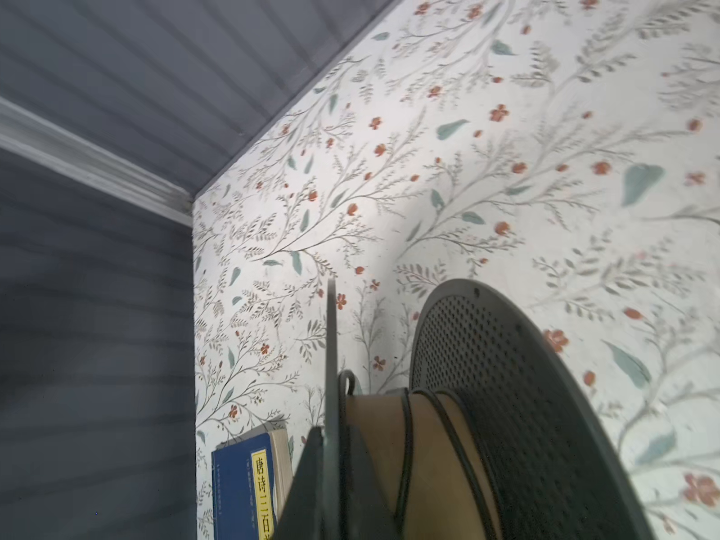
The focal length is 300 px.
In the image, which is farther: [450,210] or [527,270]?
[450,210]

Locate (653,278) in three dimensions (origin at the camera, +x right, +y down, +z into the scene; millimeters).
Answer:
(193, 5, 221)

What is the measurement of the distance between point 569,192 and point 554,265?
0.057 metres

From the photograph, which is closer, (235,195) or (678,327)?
(678,327)

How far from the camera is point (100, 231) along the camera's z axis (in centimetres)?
46.8

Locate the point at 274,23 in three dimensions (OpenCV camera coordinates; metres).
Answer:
(-0.125, -0.332, 0.428)

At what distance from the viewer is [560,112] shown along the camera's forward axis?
27.6 centimetres

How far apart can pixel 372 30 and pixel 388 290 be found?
13.82 inches

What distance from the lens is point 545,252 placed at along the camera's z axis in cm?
25.6

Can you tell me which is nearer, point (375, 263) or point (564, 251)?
point (564, 251)

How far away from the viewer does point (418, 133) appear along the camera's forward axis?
346 mm

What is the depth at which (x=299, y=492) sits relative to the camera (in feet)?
0.220

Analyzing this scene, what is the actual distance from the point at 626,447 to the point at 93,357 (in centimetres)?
57.2

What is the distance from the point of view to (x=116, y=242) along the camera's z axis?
19.08 inches

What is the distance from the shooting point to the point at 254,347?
0.397 metres

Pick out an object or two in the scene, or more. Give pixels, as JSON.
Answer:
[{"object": "grey spool", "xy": [508, 397]}]

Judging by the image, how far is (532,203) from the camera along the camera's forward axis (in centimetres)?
27.0

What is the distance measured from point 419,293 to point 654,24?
266mm
